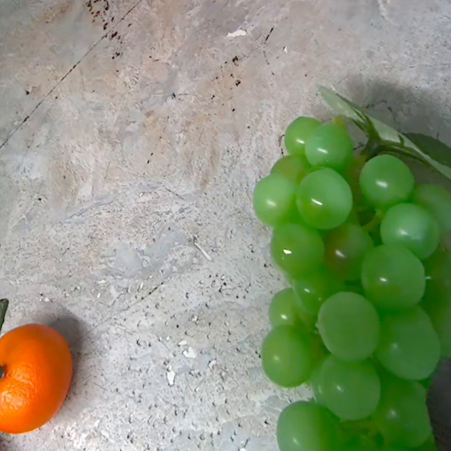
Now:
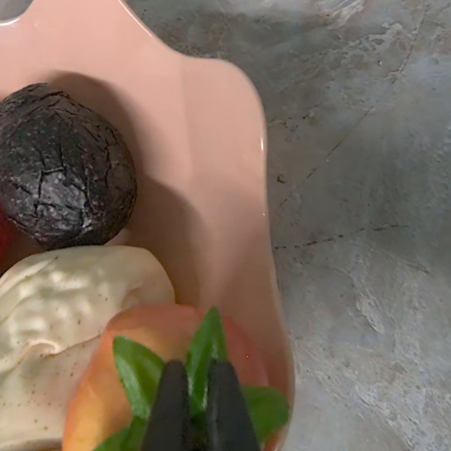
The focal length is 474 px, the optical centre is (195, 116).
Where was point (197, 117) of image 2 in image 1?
out of view
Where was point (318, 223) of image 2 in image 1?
out of view
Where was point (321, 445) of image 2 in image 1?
out of view
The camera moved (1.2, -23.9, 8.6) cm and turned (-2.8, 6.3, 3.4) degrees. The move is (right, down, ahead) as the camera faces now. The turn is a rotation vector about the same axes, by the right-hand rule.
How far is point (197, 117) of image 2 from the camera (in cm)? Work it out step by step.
Same point in image 1: out of view, so can't triangulate
Depth by eye ≈ 19.8 cm
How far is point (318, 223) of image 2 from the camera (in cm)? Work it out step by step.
Same point in image 1: out of view, so can't triangulate
Depth by eye ≈ 21.3 cm
